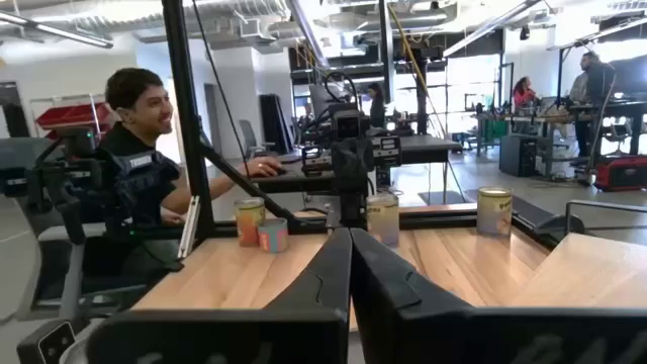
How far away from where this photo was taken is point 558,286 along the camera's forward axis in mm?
236

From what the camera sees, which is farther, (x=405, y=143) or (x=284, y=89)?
(x=284, y=89)

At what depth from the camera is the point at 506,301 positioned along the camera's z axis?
18.35 inches

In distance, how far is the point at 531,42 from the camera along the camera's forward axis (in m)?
5.018

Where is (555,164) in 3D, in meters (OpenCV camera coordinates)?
(3.237, -0.268, 4.520)

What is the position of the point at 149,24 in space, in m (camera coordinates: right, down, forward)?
(-2.211, -2.045, 4.216)

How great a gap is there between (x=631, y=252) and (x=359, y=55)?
5.358 metres

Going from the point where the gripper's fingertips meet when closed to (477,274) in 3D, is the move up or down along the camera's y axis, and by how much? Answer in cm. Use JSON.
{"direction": "down", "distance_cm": 13.3}

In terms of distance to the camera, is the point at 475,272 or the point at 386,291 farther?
the point at 475,272

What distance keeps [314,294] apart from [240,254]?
0.666 meters

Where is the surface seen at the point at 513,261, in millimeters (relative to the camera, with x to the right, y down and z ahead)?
(341, 138, 583)

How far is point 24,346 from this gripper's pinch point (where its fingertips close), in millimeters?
462

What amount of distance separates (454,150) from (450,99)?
468.7 cm

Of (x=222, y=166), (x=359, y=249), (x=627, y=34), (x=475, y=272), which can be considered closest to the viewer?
(x=359, y=249)

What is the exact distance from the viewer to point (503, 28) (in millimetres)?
5083

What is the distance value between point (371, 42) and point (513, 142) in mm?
2598

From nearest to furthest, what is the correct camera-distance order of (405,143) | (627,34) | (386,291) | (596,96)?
1. (386,291)
2. (405,143)
3. (596,96)
4. (627,34)

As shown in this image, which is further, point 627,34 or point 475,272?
point 627,34

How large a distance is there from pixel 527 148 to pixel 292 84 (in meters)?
3.595

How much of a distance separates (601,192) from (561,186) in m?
0.397

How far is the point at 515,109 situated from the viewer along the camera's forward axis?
5031 mm

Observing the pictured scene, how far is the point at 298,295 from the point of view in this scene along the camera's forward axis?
2.51 inches

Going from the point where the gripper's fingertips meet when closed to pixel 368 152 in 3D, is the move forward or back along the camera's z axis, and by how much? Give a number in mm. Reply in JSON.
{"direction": "forward", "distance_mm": 471}

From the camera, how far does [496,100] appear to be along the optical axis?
5.264m

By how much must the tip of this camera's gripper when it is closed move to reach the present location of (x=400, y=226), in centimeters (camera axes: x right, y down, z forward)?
(17.7, 8.3, 66.5)

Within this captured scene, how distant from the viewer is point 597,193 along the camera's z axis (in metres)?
3.622

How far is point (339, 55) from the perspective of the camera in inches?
203.29
